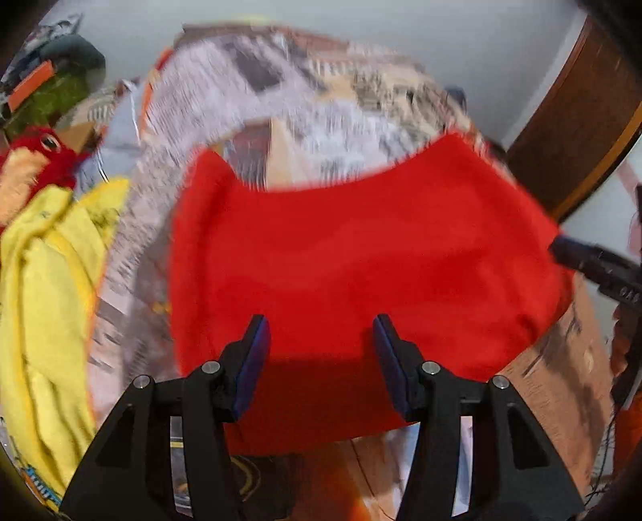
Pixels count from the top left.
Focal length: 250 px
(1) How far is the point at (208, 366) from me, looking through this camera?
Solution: The point at (208, 366) lies at roughly 7.2 cm from the camera.
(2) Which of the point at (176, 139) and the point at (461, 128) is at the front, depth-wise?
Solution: Comparing the point at (176, 139) with the point at (461, 128), the nearer to the camera is the point at (176, 139).
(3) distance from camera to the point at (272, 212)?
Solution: The estimated depth of the point at (272, 212) from the camera is 18.2 cm.
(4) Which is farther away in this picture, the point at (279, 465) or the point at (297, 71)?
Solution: Of the point at (279, 465) and the point at (297, 71), the more distant from the viewpoint is the point at (297, 71).
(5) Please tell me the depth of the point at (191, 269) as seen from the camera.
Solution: From where the picture was taken, the point at (191, 269) is about 14.7 cm away.
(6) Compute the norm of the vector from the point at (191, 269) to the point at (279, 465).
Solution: Going straight from the point at (191, 269) to the point at (279, 465) covers 14.8 cm.
